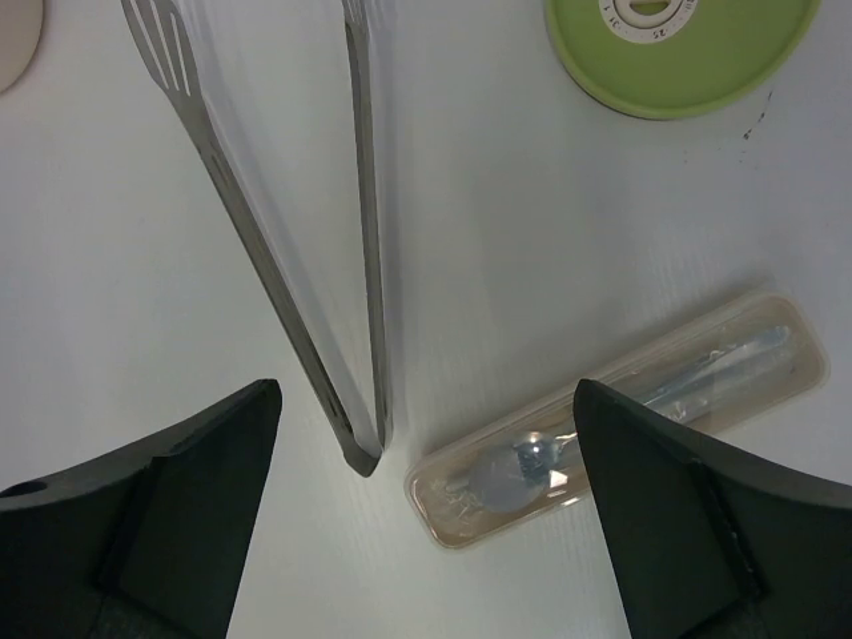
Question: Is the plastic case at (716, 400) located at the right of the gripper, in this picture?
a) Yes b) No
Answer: a)

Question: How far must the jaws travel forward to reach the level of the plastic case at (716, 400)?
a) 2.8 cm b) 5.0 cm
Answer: b)

